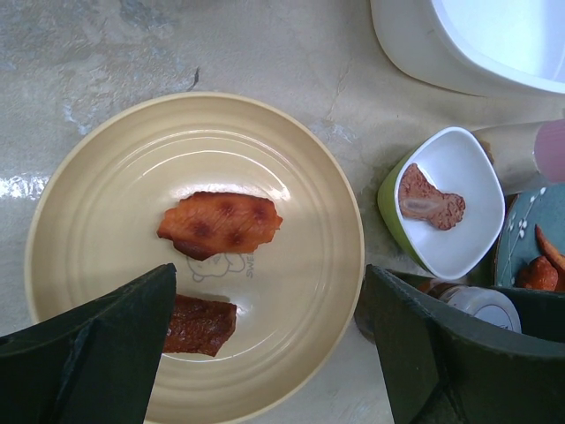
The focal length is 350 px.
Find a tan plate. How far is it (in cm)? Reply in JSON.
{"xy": [291, 266], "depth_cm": 25.1}
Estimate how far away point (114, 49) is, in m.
0.206
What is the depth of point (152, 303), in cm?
12.0
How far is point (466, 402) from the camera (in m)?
0.066
